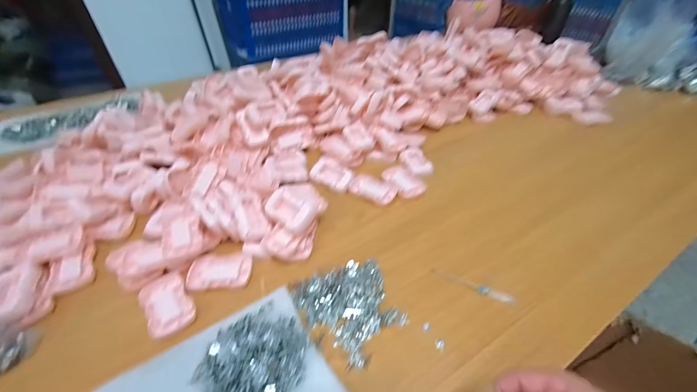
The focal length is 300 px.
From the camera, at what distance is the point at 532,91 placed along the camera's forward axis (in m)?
0.88

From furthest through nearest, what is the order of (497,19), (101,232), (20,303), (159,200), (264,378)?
(497,19) → (159,200) → (101,232) → (20,303) → (264,378)

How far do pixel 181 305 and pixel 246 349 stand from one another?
0.13m

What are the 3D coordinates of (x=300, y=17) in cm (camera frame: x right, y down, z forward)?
(-38.4, -143.9, 244.0)

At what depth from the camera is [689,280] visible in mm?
1325

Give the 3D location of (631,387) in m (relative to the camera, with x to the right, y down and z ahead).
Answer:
(0.700, 0.474, 0.749)

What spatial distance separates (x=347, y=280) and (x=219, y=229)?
218 millimetres

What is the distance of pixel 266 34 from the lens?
7.861ft

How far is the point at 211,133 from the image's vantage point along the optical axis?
26.42 inches

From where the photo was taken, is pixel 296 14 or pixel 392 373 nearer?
pixel 392 373

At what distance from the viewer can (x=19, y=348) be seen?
37.5cm

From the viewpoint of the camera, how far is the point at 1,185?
0.59 m

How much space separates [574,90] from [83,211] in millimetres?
1194

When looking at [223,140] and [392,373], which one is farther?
[223,140]

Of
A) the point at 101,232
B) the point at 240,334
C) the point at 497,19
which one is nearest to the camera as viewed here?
the point at 240,334

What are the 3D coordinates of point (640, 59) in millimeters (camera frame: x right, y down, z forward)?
(994, -466, 1028)

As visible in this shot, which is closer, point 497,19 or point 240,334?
point 240,334

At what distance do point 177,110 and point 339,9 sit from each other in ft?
7.51

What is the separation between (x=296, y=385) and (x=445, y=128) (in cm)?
67.3

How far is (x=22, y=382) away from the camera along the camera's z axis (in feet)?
1.24

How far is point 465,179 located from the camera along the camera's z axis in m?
0.58

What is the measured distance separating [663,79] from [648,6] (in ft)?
0.81

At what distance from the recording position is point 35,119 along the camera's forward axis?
2.728ft
